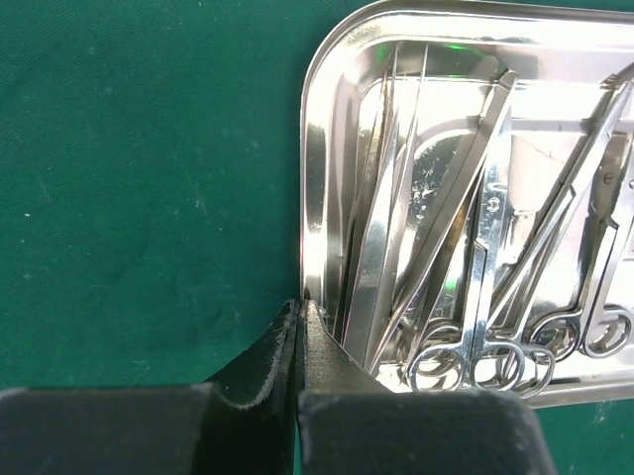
From where the picture was taken, the point at (x=281, y=364) is about 0.09 m away.
The point at (x=601, y=168) is at a depth of 0.15 m.
Relative to the camera, the point at (x=81, y=199) sits at a depth of 0.13 m.
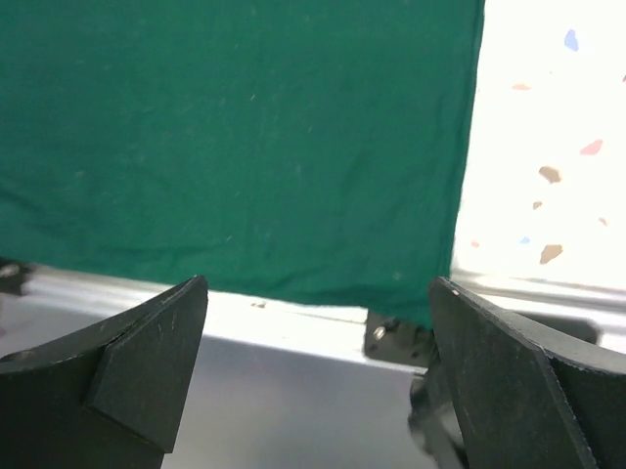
From where the picture was taken, the point at (x=38, y=375) is about 0.06 m away.
The point at (x=525, y=296) is at a depth of 0.34 m.
Relative to the camera, the point at (x=22, y=365) sits at a depth of 0.07 m.
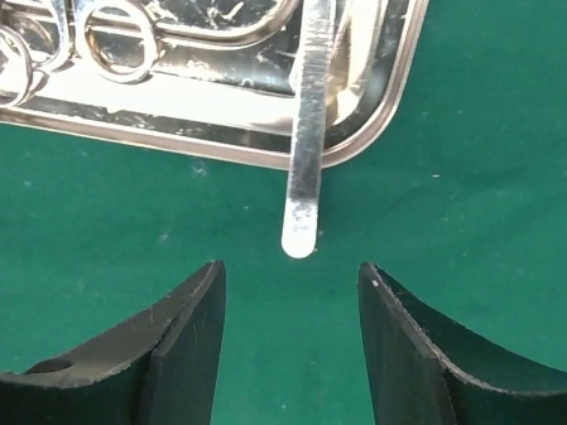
From where the picture was taken, the point at (x=212, y=191) is about 0.19 m away.
The point at (x=282, y=49) is at a depth of 0.17 m.
Relative to the camera, the point at (x=507, y=375) sits at a depth of 0.07 m.
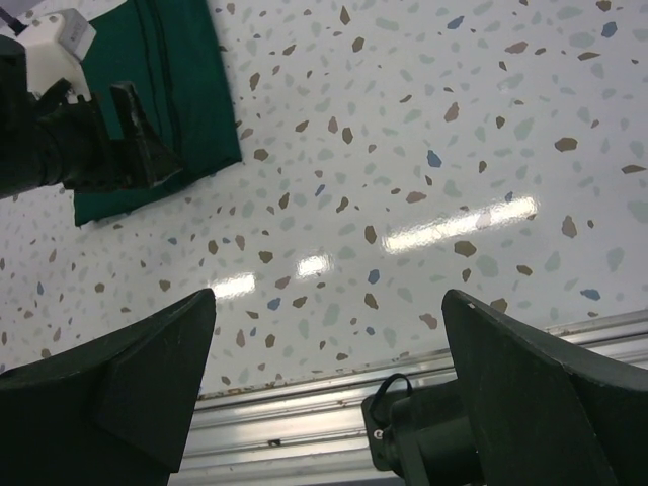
From where the picture was taken, the point at (x=162, y=298) is about 0.52 m away.
The point at (x=71, y=230) is at a depth of 0.59 m.
Relative to the camera, the point at (x=383, y=212) sits at a depth of 0.43 m.
